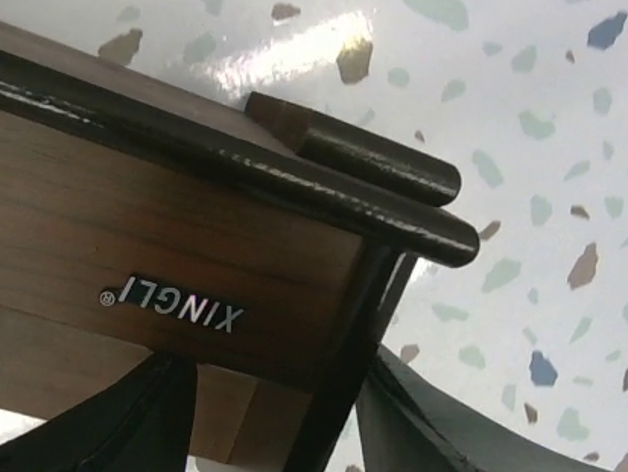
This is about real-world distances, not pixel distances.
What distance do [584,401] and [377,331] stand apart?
0.224 m

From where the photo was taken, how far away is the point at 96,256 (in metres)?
0.110

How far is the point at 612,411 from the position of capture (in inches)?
12.11

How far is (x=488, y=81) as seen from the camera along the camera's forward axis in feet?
0.853

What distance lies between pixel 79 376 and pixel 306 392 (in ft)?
0.222

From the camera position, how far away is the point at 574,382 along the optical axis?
0.983 feet

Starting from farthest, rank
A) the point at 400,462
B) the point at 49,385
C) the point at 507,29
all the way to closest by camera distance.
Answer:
1. the point at 507,29
2. the point at 49,385
3. the point at 400,462

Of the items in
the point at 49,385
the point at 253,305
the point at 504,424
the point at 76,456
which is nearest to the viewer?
the point at 76,456

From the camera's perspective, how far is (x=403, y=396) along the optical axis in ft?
0.335

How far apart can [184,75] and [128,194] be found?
0.139 meters

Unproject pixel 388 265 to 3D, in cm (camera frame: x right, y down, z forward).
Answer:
(1.5, 0.6, 12.0)

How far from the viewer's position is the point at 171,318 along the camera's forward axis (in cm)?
11.7

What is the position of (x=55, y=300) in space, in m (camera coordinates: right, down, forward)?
(-0.049, 0.012, 0.111)

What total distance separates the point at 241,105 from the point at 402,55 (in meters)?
0.069

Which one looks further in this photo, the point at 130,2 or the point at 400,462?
the point at 130,2

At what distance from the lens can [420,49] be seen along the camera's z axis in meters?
0.251

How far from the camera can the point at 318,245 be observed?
118 mm

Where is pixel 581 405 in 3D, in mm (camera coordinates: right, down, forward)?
(135, 86, 303)

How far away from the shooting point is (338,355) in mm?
126

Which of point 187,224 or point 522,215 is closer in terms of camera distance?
point 187,224

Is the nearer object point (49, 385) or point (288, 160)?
point (288, 160)

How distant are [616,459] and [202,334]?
0.283 metres

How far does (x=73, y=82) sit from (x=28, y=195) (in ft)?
0.080
